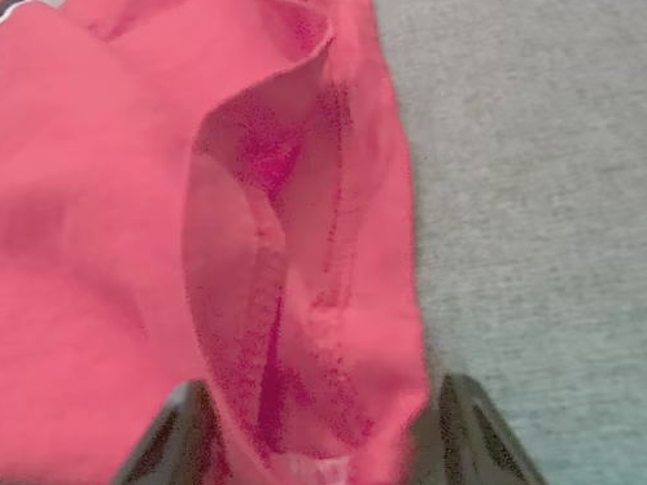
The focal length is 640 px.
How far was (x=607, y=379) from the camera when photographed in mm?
97

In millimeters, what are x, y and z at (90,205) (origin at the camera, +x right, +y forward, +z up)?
(-49, 136, 7)

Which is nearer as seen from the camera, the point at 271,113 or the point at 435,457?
the point at 435,457

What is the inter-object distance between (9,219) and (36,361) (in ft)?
0.13

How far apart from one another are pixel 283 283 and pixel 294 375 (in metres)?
0.02

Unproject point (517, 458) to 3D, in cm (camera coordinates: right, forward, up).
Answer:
(2.6, 8.3, -2.9)

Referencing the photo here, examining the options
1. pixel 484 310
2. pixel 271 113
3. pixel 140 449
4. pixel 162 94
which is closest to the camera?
pixel 140 449

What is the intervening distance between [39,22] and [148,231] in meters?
0.13

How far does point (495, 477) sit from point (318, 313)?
0.04m

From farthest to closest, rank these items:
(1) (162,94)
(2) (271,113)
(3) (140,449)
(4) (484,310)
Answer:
(1) (162,94) > (2) (271,113) > (4) (484,310) > (3) (140,449)

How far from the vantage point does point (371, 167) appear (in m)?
0.14

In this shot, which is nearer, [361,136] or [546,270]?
[546,270]

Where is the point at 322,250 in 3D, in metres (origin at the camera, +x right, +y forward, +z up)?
(0.000, 0.125, -0.002)

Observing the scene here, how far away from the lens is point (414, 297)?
11.4cm

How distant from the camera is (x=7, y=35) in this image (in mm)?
219

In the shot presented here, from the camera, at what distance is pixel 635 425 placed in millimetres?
91

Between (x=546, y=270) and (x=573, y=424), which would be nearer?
(x=573, y=424)

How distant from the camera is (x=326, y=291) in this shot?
11.6cm

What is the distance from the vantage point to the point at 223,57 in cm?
20.4

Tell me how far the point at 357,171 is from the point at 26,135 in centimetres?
9.6

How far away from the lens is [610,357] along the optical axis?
100 millimetres

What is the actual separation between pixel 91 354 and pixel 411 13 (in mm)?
138

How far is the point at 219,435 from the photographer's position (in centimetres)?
10.0
